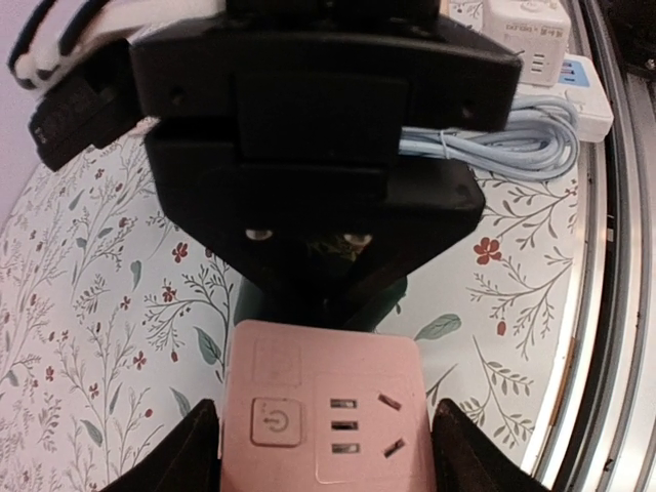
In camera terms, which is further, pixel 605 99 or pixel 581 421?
pixel 605 99

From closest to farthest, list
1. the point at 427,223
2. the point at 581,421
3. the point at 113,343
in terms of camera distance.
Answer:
the point at 427,223, the point at 581,421, the point at 113,343

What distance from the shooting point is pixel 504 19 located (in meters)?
0.172

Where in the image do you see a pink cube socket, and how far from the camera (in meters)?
[323,411], 0.083 meters

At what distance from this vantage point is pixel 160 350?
0.763 ft

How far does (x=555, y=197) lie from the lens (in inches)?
7.93

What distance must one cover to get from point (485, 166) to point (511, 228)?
0.154ft

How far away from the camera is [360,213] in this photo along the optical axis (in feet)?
0.213

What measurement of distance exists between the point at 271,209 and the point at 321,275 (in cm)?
5.1

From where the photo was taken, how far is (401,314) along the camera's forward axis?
7.89 inches

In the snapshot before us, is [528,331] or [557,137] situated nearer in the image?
[528,331]

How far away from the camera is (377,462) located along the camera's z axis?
3.05 inches

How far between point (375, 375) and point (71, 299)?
0.330 m

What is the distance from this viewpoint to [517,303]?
182mm

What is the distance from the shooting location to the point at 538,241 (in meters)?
0.193

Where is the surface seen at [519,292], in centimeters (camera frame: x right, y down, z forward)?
(11.5, 3.1, 18.5)

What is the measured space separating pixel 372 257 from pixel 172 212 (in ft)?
0.156

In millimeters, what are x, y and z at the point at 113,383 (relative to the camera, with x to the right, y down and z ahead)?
(-171, 115, 231)
